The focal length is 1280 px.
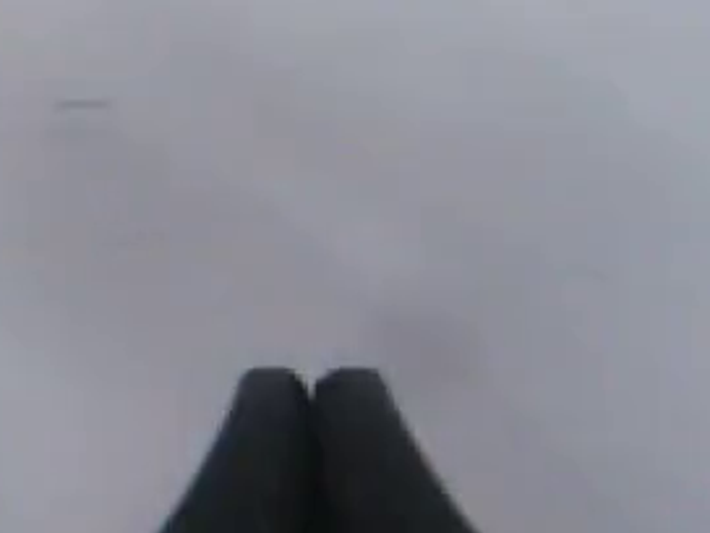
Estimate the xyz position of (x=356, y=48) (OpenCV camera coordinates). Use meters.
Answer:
(0.000, -0.028, 0.164)

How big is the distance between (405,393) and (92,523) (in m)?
0.038

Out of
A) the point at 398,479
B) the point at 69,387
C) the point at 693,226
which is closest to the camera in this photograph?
the point at 398,479

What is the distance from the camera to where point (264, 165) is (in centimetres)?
15.6

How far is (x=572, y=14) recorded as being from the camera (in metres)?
0.173

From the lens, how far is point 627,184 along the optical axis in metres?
0.169

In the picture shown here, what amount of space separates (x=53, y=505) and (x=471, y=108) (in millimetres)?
71

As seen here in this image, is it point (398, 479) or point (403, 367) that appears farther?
point (403, 367)

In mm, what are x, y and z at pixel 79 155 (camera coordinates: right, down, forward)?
(-33, -13, 150)

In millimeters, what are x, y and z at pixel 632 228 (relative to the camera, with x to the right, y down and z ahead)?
(36, -5, 168)

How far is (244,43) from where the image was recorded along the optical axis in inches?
6.28

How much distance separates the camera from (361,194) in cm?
15.9

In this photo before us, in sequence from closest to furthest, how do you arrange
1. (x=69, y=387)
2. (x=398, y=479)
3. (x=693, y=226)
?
(x=398, y=479) → (x=69, y=387) → (x=693, y=226)

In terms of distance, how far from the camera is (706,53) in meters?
0.177

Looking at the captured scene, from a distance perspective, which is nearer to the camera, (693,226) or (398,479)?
(398,479)

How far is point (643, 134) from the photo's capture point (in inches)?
6.76

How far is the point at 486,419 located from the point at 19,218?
6.0 centimetres

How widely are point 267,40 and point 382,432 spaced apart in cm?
7.2

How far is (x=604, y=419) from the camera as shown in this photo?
0.161 meters

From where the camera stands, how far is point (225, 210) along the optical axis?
15.4 cm

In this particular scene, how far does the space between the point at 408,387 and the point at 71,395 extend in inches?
1.53
